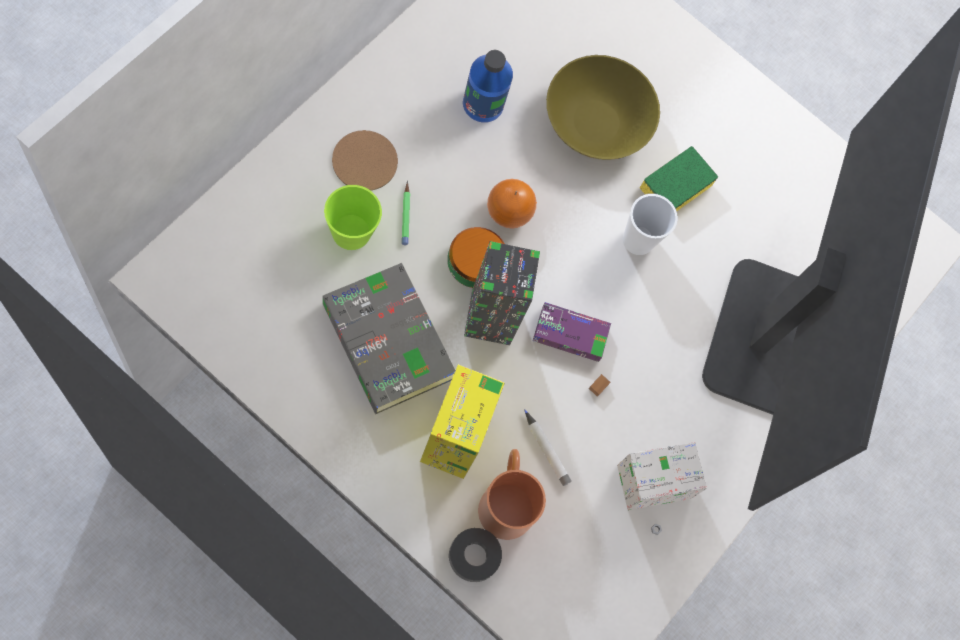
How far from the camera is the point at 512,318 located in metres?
1.752

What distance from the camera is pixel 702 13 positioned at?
3.037 m

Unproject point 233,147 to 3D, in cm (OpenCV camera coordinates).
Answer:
(-37.0, -25.9, 194.9)

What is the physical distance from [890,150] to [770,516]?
1.204 m

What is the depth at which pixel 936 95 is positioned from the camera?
1.533m

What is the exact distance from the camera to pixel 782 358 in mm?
1898

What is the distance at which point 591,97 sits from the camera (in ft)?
6.564

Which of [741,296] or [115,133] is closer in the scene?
[115,133]

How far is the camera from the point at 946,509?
2725 millimetres

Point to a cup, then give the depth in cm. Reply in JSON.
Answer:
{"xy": [650, 221], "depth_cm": 192.2}

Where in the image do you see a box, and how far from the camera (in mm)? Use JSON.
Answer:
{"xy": [462, 422], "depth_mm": 1645}

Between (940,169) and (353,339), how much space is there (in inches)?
69.05

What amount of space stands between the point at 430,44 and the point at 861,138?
26.00 inches

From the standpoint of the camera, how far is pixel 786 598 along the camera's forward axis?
2621mm

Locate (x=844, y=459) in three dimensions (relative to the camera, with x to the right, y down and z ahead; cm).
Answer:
(39.2, 15.0, 139.4)

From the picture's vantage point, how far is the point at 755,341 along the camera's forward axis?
6.143ft

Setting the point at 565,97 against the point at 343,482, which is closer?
the point at 343,482

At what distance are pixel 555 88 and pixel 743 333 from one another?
0.463 metres
